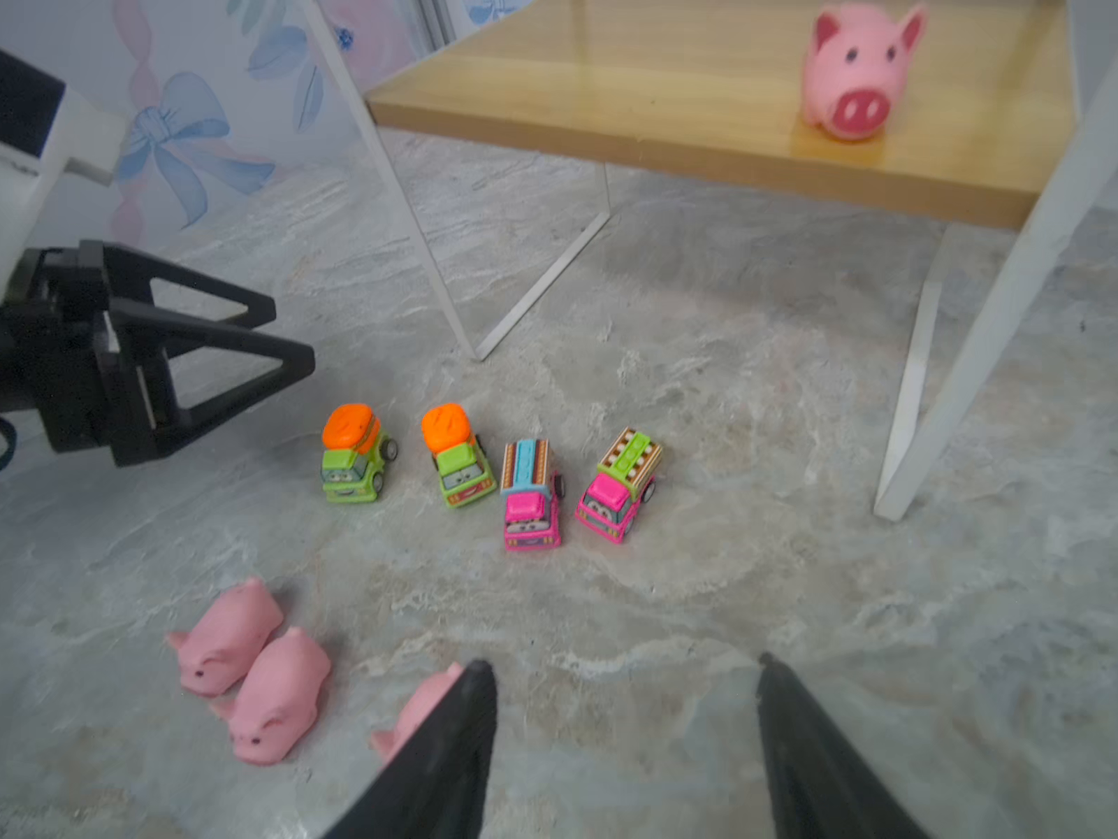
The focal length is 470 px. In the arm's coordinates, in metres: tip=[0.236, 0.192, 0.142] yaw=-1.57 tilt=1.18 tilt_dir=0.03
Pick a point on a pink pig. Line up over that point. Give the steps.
Pink pig: at (859, 54)
Where the gripper would land: (648, 771)
Gap right in the picture ≈ 0.077 m
Gap up in the picture ≈ 0.144 m
Picture right, in the arm's axes = (cos(yaw), sin(yaw)) = (cos(-1.57), sin(-1.57)) = (0.001, -1.000)
Picture up, in the arm's axes = (-sin(yaw), cos(yaw)) = (1.000, 0.001)
Move = gap right · picture right + gap up · picture up = 0.077 · (0.001, -1.000) + 0.144 · (1.000, 0.001) = (0.144, -0.077) m
Target = tip + move = (0.236, 0.192) + (0.144, -0.077) = (0.380, 0.115) m
Distance to move = √(0.144² + (-0.077)²) = 0.163 m
Lined up before moving (within 0.02 m)? 0.163 ≥ 0.02, so no
